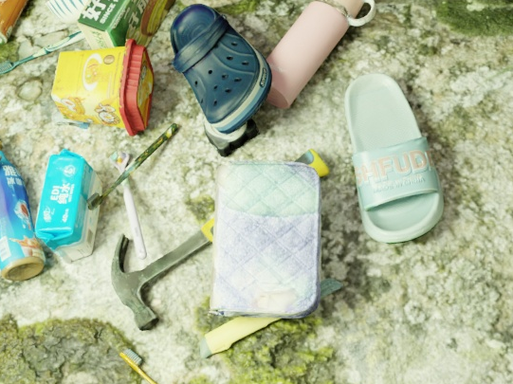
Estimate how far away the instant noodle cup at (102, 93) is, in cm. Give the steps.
Edge pixels: (52, 87), (153, 87)
Actual span: about 14.3 cm
Span in the image = 153 - 52 = 101 px
Focal length: about 870 px
Distance from the camera = focal length * actual span / span in the image = 870 * 14.3 / 101 = 123.2 cm
